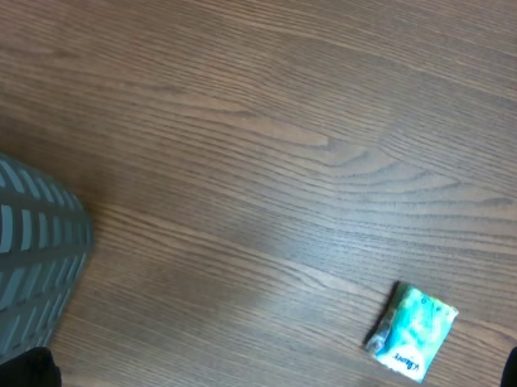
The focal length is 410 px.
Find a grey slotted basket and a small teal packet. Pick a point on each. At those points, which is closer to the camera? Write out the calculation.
Grey slotted basket: at (8, 246), depth ≈ 20.8 cm
Small teal packet: at (414, 328), depth ≈ 35.4 cm
Comparison: 20.8 < 35.4
Answer: grey slotted basket
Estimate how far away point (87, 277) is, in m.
0.382
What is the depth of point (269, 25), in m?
0.389
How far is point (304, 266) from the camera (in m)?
0.385
